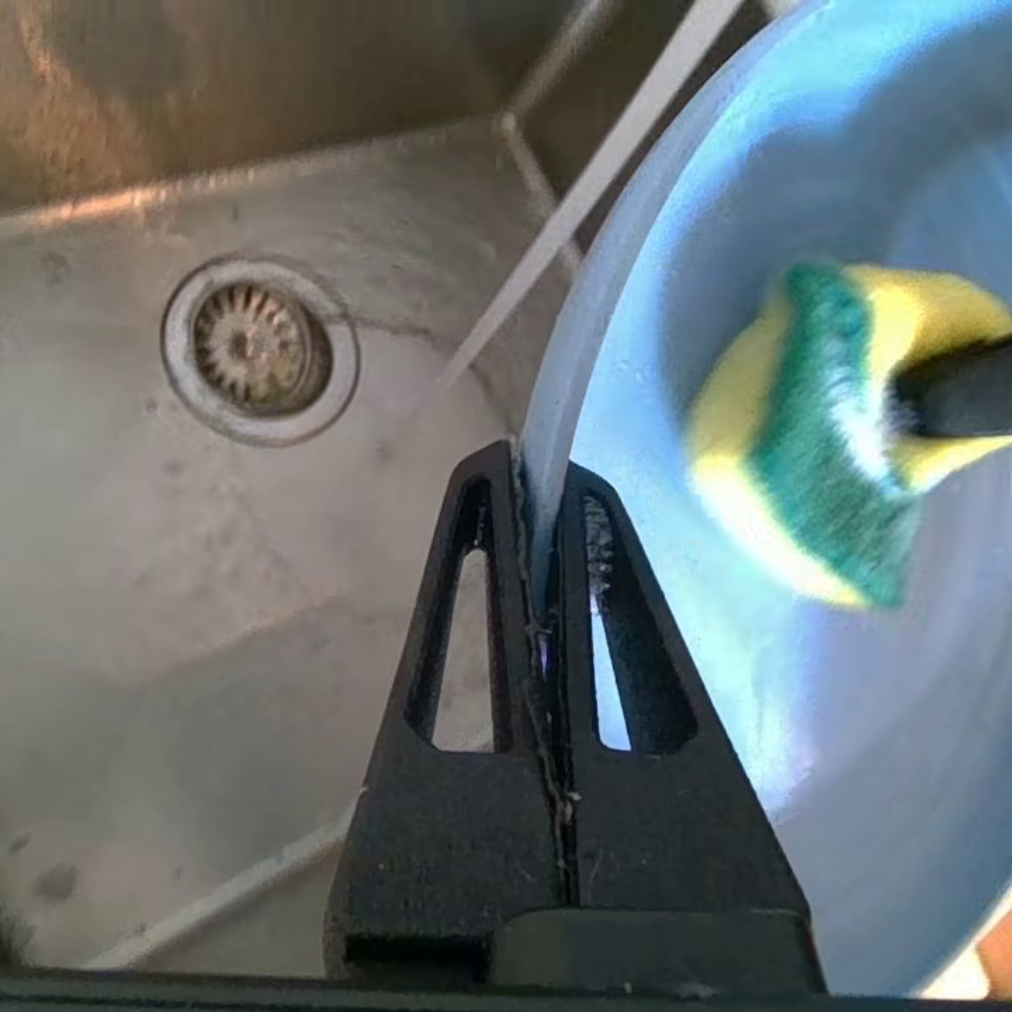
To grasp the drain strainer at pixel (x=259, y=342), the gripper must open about 113 mm.
